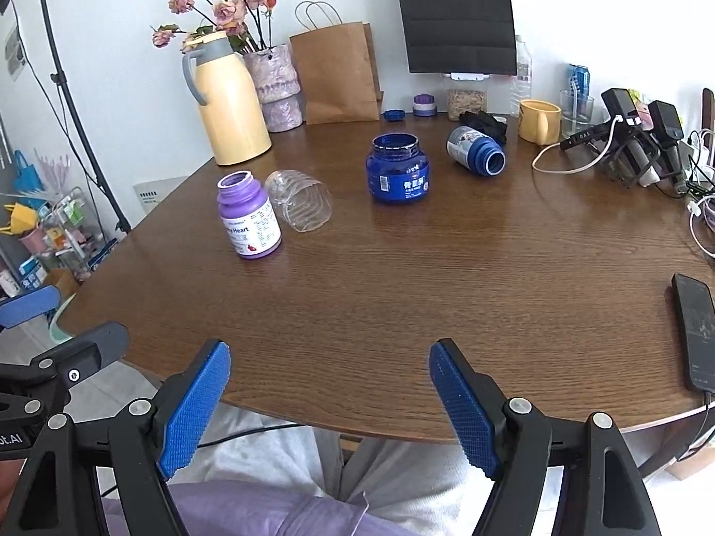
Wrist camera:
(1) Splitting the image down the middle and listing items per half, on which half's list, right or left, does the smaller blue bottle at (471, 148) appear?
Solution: Right
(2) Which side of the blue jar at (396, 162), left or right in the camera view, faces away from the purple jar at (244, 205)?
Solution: Right
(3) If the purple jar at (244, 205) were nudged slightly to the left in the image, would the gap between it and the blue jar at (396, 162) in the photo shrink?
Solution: No
